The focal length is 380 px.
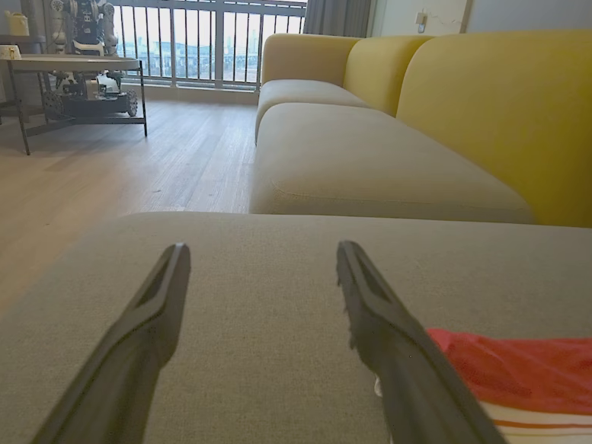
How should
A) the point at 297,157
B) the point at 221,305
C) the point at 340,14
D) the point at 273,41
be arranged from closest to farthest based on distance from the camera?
the point at 221,305
the point at 297,157
the point at 273,41
the point at 340,14

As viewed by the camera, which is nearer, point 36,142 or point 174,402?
point 174,402

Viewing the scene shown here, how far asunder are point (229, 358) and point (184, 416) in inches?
2.08

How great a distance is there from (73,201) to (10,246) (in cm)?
33.3

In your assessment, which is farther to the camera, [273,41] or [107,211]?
[273,41]

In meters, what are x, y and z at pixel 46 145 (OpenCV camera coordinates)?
(-1.410, -0.432, 1.953)

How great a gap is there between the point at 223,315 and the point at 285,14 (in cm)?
390.1

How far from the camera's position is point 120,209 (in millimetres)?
1369

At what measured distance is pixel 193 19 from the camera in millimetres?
3527

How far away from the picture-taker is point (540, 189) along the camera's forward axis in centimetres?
81.4

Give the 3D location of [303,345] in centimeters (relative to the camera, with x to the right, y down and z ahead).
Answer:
(0.5, 9.6, 30.0)

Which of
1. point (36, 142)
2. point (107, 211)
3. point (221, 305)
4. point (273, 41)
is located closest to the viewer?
point (221, 305)

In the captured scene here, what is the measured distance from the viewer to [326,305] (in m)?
0.345

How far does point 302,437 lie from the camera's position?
24.0 centimetres

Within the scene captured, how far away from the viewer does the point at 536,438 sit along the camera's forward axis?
20.9cm

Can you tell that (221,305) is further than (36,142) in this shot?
No

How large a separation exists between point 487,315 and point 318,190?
1.418ft

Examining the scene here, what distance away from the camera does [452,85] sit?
122.8 centimetres

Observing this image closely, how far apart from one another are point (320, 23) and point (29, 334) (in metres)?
3.830

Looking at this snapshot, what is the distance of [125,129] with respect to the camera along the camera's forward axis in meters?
2.380

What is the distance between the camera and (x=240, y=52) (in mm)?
3711

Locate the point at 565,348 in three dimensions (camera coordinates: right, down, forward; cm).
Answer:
(19.9, 9.3, 29.6)

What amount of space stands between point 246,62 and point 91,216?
2977mm
